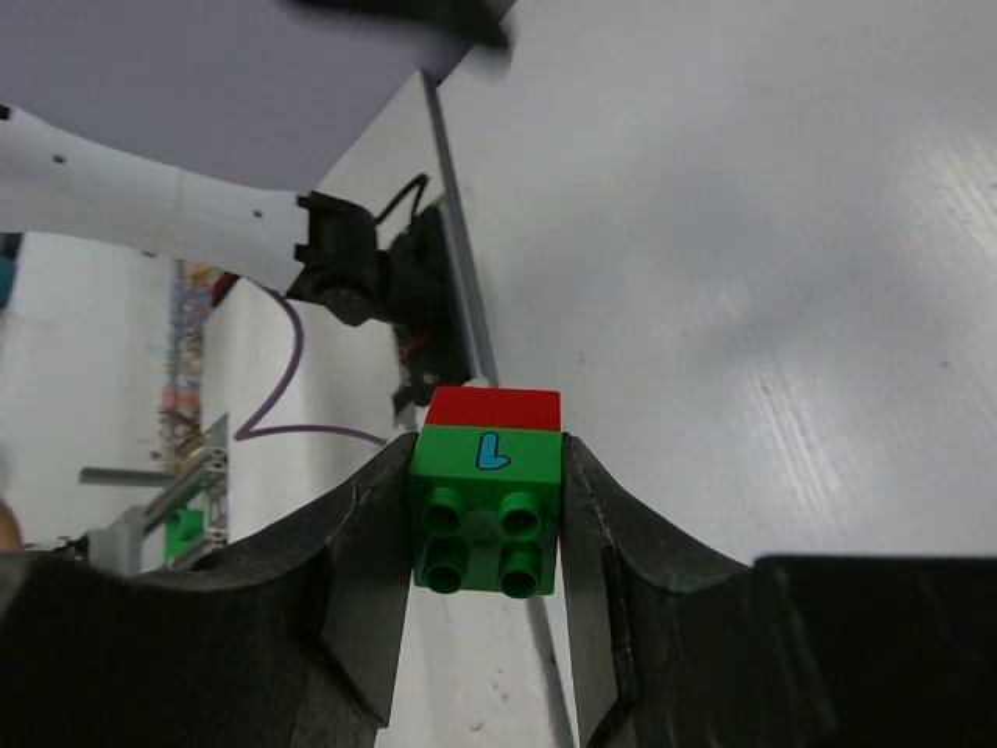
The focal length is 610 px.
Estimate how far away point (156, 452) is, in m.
2.10
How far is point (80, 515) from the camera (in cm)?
194.7
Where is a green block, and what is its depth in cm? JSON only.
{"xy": [483, 483], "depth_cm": 12.3}
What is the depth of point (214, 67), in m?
0.65
